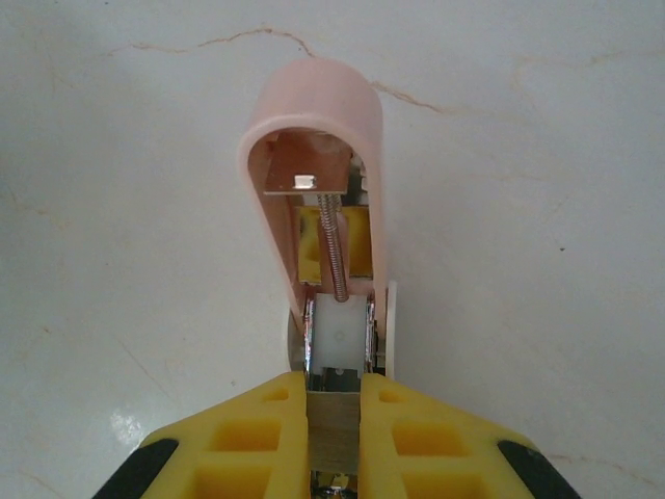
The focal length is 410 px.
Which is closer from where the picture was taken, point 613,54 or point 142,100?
point 613,54

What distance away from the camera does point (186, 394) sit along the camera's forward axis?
12.4 centimetres

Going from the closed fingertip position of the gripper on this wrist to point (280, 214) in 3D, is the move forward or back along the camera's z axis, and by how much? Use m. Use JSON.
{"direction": "back", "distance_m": 0.018}

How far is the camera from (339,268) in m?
0.089

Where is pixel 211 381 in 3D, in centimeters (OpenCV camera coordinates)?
(-3.6, 4.0, 12.4)

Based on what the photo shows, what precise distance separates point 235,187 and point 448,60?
0.264ft

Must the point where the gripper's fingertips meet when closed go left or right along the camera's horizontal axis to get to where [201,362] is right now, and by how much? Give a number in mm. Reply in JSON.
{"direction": "left", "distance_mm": 41}

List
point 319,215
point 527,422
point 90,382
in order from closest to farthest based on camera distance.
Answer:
point 319,215
point 527,422
point 90,382

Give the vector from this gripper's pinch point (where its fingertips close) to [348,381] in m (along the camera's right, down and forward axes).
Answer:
(0.003, -0.003, 0.002)

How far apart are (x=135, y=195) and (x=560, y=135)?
0.454 ft

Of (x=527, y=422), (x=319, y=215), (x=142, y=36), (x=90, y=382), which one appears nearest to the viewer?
(x=319, y=215)

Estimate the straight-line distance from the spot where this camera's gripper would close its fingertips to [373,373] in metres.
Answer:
0.011

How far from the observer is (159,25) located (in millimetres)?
153

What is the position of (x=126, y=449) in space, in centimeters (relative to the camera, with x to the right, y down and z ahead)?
(-6.3, 6.1, 12.4)

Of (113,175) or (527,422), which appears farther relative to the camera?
(113,175)

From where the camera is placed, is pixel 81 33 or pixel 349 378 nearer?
pixel 349 378

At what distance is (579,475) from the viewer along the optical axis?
0.339ft

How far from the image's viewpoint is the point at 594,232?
4.48 inches

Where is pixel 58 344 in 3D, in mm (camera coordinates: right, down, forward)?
(-90, 32, 134)

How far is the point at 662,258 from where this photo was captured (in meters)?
0.110

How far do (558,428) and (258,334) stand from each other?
0.086 metres

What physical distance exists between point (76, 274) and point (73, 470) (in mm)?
62

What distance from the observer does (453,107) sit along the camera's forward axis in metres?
0.128

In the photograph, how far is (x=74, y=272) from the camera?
0.455 ft

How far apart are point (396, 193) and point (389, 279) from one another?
0.086 ft

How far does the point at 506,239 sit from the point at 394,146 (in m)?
0.044

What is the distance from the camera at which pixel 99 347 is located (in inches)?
5.19
